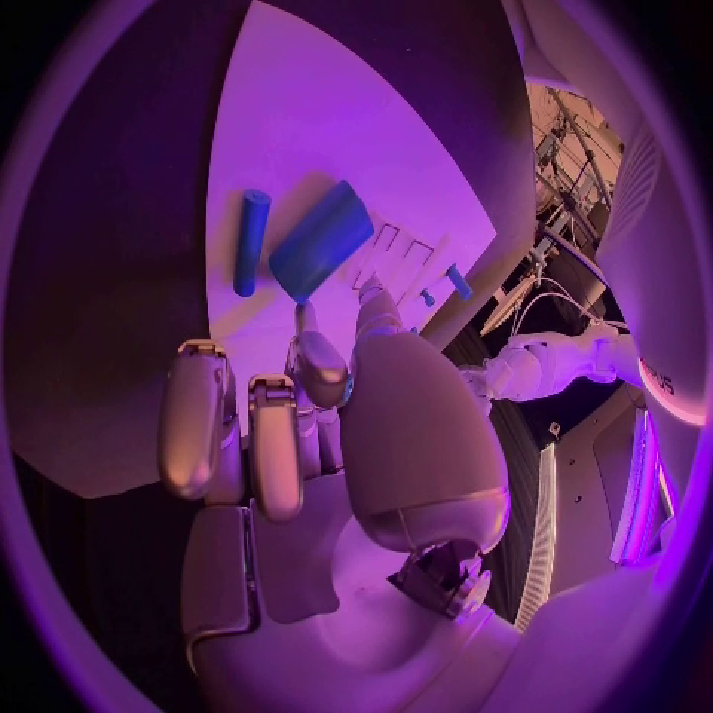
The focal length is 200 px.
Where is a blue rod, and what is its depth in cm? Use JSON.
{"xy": [250, 242], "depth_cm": 9.4}
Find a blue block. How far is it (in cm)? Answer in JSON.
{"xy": [320, 239], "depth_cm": 10.1}
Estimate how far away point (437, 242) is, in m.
0.20
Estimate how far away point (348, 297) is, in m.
0.19
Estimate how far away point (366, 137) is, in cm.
8.9
